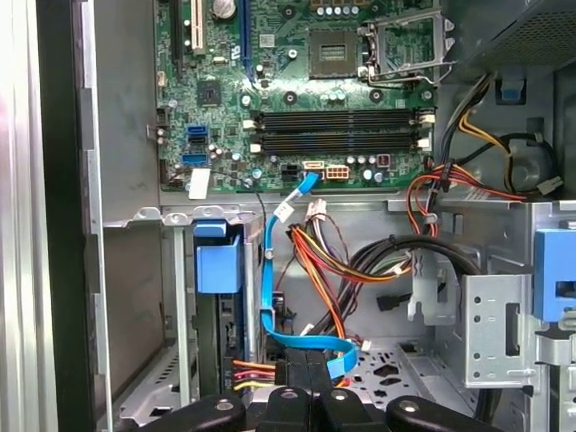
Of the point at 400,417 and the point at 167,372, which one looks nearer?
the point at 400,417

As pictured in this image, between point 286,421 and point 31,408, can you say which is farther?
point 31,408

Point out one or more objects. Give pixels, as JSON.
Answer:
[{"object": "blue ribbon cable", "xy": [268, 277]}]

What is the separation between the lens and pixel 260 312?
0.289 m

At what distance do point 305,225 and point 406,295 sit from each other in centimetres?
11.4

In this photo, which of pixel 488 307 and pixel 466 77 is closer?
pixel 488 307

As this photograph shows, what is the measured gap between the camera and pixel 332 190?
14.29 inches

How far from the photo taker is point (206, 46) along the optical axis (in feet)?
1.150

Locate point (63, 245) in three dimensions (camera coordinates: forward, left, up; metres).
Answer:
(0.203, 0.118, -0.015)

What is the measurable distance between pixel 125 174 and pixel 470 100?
0.935 ft

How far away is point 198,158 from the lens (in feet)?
1.160

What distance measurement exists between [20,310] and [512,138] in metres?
0.499

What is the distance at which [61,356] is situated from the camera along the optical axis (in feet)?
0.675

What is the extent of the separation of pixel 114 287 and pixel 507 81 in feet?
1.211

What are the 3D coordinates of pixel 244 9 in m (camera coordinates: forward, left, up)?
(0.341, 0.038, 0.180)

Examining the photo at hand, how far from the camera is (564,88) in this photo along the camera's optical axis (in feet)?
1.120

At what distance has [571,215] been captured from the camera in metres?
0.203

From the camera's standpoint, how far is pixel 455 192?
12.61 inches
